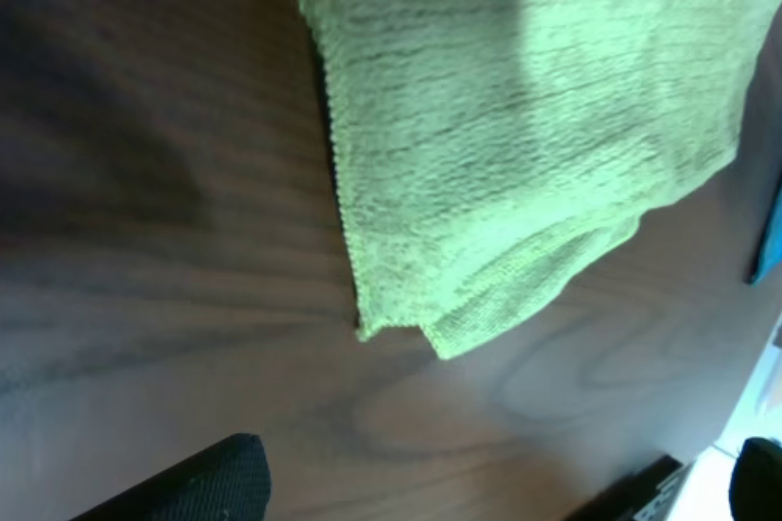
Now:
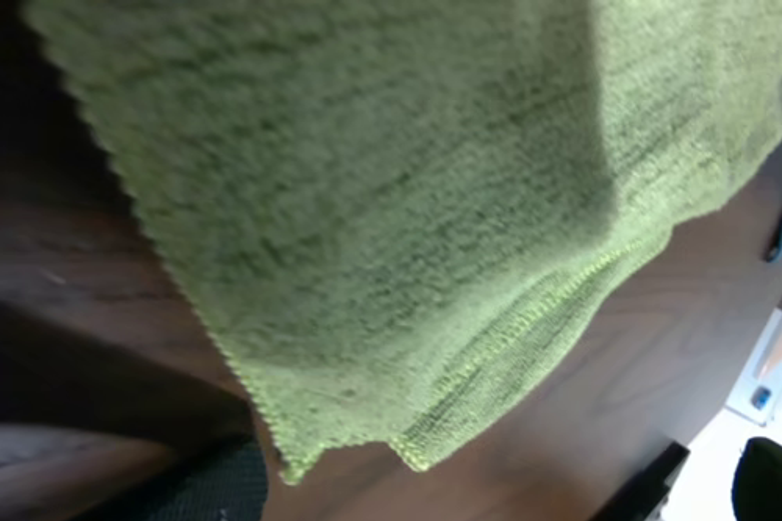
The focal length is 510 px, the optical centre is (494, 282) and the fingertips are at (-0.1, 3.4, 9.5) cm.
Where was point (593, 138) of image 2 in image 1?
[560, 127]
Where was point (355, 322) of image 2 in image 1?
[418, 207]
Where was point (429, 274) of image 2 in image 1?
[459, 190]
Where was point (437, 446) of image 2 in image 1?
[456, 340]
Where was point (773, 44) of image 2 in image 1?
[706, 82]
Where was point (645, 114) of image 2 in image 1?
[599, 120]
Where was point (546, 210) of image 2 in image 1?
[529, 165]
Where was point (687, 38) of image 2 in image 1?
[632, 73]
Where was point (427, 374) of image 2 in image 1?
[453, 273]
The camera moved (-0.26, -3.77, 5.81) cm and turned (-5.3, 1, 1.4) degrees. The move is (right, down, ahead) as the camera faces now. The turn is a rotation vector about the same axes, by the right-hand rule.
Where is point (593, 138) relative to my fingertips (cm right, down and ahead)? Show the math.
Match in image 1: (560, 127)
Lens distortion: small
Without the rotation = (560, 127) rotated by (5.3, -1, -1.4) degrees = (549, 73)
Disparity in y = 73 − 138 = -65 px
Pixels from centre = 73 − 282 = -209 px
Depth = (focal length × move down − pixels from centre × move ahead) / disparity = (510 × (-3.77) − (-209) × 5.81) / (-65) = (-1922.7 − (-1214.29)) / (-65) = -708.41 / (-65) = 10.9 cm
Right of the camera = (x − centre x) × depth / focal length = (593 − 494) × 10.9 / 510 = 2.1 cm
Down from the camera = (y − centre y) × depth / focal length = (138 − 282) × 10.9 / 510 = -3.1 cm
Offset = (right, down, depth) − fingertips = (2.1, -3.1, 10.9) − (-0.1, 3.4, 9.5) = (2.2, -6.5, 1.4) cm
Would the fingertips close on that exact spot? no
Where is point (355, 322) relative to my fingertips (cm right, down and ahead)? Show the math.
Match in image 1: (418, 207)
Lens distortion: small
Without the rotation = (418, 207) rotated by (5.3, -1, -1.4) degrees = (405, 160)
Disparity in y = 160 − 322 = -162 px
Pixels from centre = 160 − 282 = -122 px
Depth = (focal length × move down − pixels from centre × move ahead) / disparity = (510 × (-3.77) − (-122) × 5.81) / (-162) = (-1922.7 − (-708.82)) / (-162) = -1213.88 / (-162) = 7.5 cm
Right of the camera = (x − centre x) × depth / focal length = (355 − 494) × 7.5 / 510 = -2.0 cm
Down from the camera = (y − centre y) × depth / focal length = (322 − 282) × 7.5 / 510 = 0.6 cm
Offset = (right, down, depth) − fingertips = (-2.0, 0.6, 7.5) − (-0.1, 3.4, 9.5) = (-1.9, -2.8, -2.0) cm
Would the fingertips close on that exact spot? no
